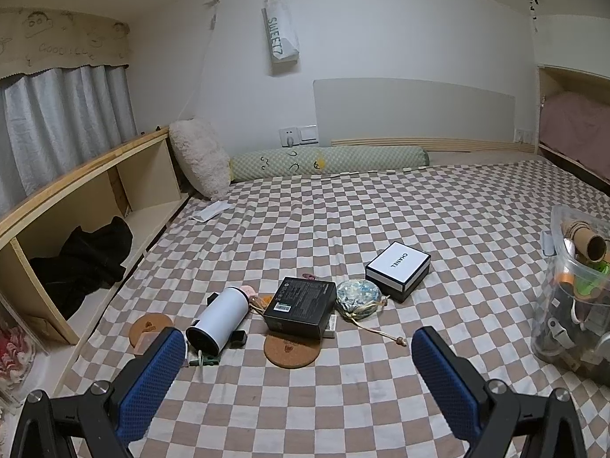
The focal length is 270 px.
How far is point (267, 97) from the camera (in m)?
1.06
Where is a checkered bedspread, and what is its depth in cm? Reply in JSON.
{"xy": [348, 436], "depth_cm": 29.4}
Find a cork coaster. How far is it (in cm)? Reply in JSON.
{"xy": [297, 352], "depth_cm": 42.5}
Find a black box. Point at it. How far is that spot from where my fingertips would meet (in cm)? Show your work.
Where the fingertips would meet: at (295, 322), depth ≈ 13.1 cm
Black box: at (299, 308), depth ≈ 44.4 cm
Ahead = object depth - fingertip depth = 44.4 - 13.1 = 31.3 cm
Right of the fingertips ≈ 0.6 cm
Down from the fingertips ≈ 5.9 cm
Total distance = sqrt(ahead^2 + right^2 + down^2) = sqrt(31.3^2 + 0.6^2 + 5.9^2) = 31.9 cm
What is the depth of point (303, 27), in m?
0.87
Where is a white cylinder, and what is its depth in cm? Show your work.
Pixel: (221, 318)
Edges: (204, 310), (233, 330)
Apparent size = sqrt((233 - 204)^2 + (330 - 310)^2) = 35 px
Physical size ≈ 6.0 cm
Depth = focal length * physical size / apparent size = 270 * 6.0 / 35 = 46.3 cm
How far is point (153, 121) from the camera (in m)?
1.08
